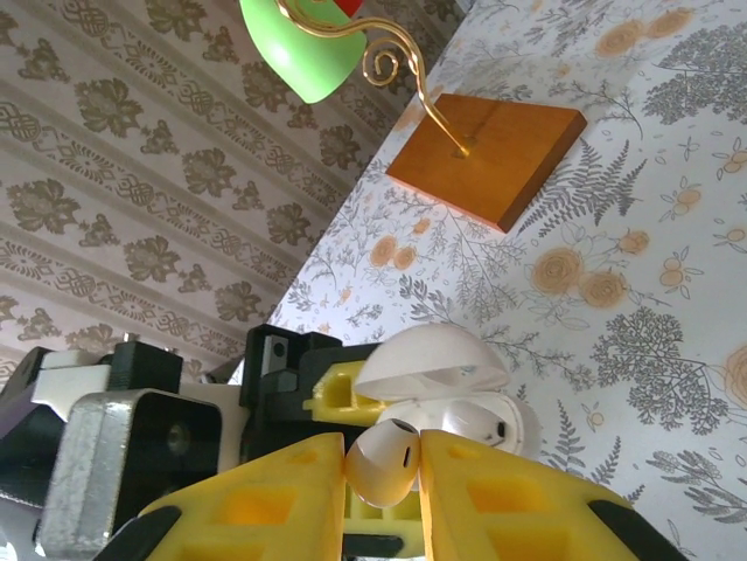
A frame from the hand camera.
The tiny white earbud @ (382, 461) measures 13 mm across.
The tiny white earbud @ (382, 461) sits 85 mm from the camera.
